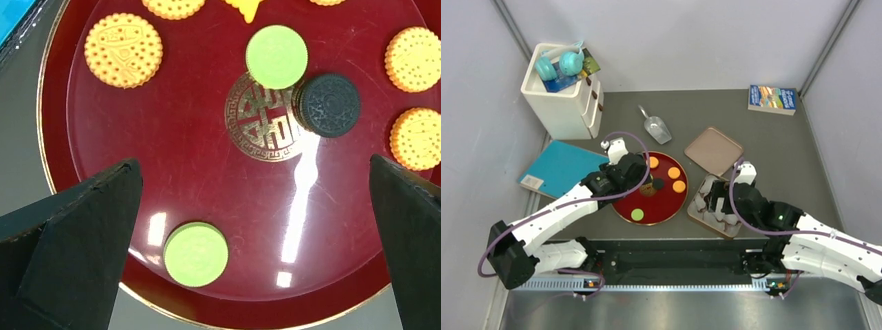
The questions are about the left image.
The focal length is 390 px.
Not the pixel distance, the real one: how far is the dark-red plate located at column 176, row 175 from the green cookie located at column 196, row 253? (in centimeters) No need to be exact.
about 6cm

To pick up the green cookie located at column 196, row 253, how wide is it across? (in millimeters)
about 45mm

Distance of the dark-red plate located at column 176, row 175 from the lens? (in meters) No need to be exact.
about 0.27m

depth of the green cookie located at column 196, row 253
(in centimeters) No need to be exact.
about 27cm

